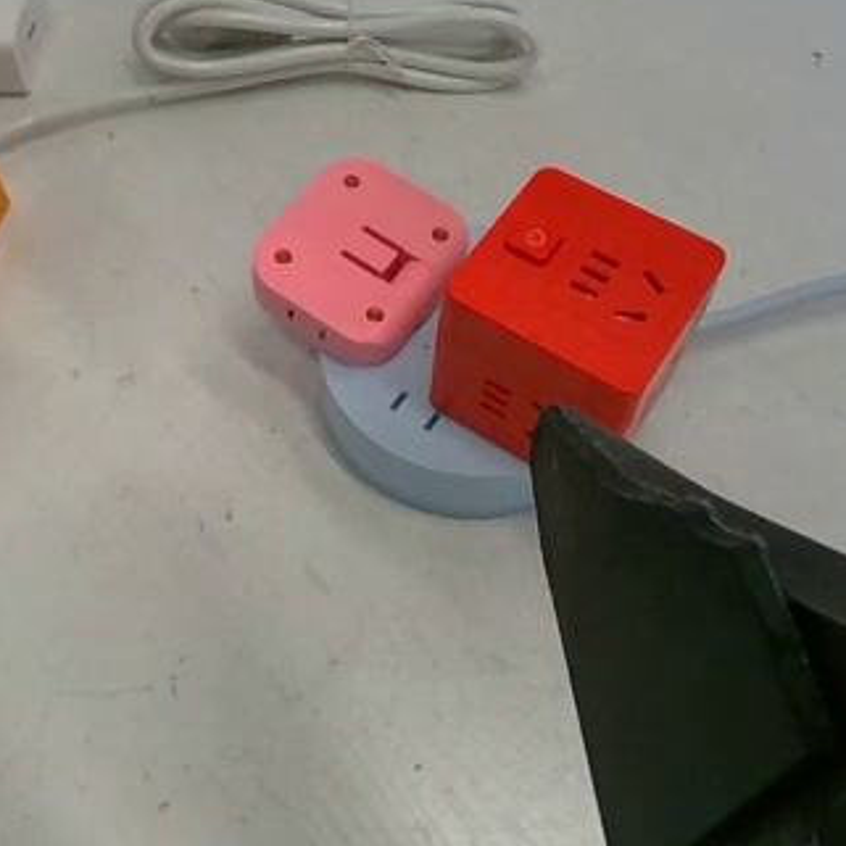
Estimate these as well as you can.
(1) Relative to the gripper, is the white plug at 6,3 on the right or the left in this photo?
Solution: Left
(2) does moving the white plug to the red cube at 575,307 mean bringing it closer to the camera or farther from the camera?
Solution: Closer
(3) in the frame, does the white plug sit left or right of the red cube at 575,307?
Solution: Left
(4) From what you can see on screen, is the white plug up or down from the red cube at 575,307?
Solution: Up
